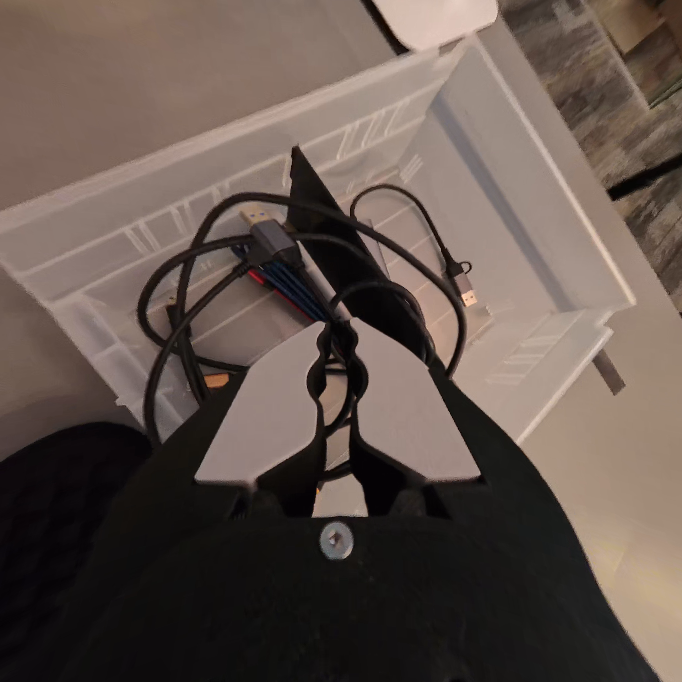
Tell me the distance from the viewpoint to the spot at pixel column 662, row 141. Roughly 1743 mm
nearer the camera? the spot at pixel column 593, row 293 or the spot at pixel column 530, row 33 The spot at pixel column 593, row 293
At what distance from the camera does the spot at pixel column 196, row 19 appear? Roughly 234 mm
i need the depth for the spot at pixel column 605, row 523 Roughly 308 mm
